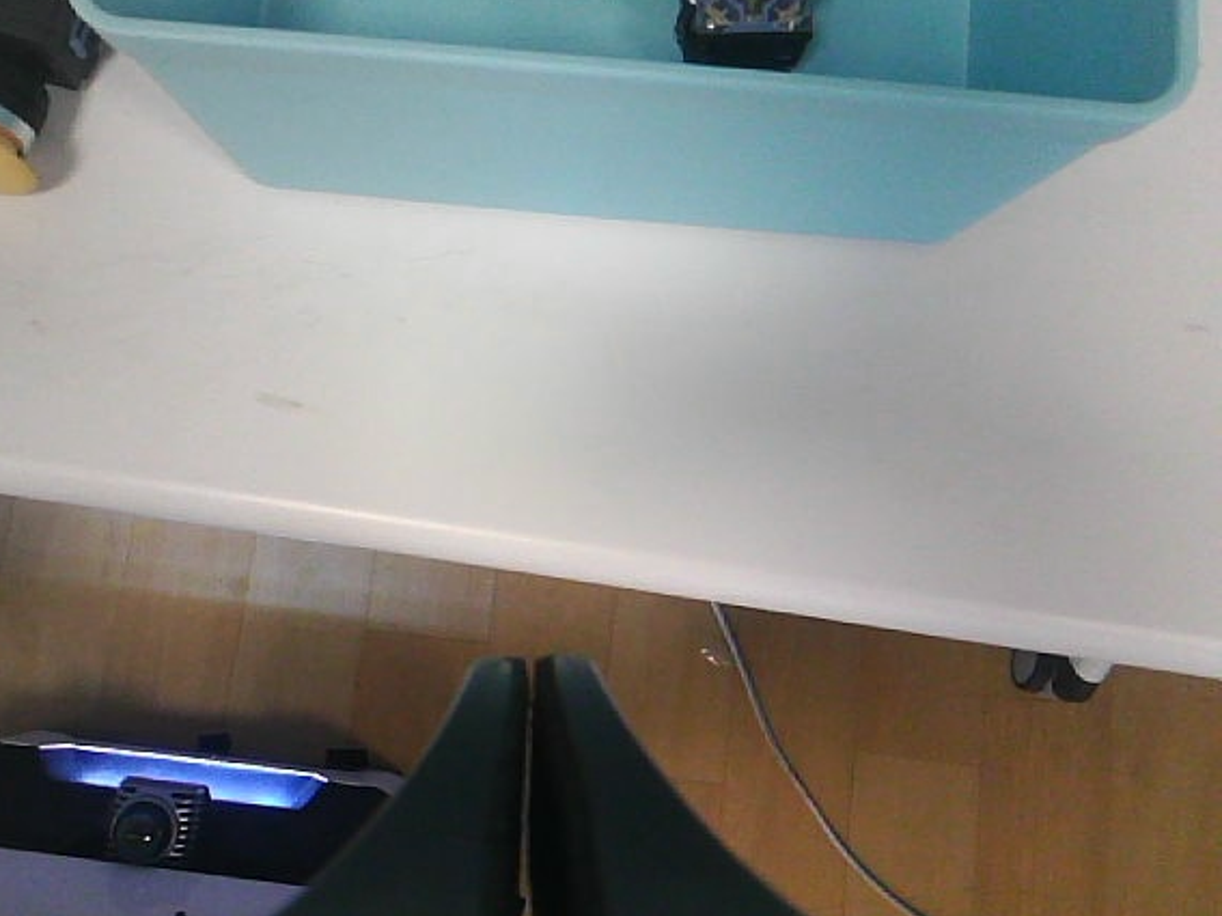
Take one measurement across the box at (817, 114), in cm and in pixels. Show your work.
True size ≈ 22.7 cm
Endpoints: (192, 114), (1162, 114)
Size in pixels = 1162 − 192 = 970 px
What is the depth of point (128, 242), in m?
0.333
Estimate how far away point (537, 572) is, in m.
0.329
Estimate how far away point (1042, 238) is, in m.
0.334
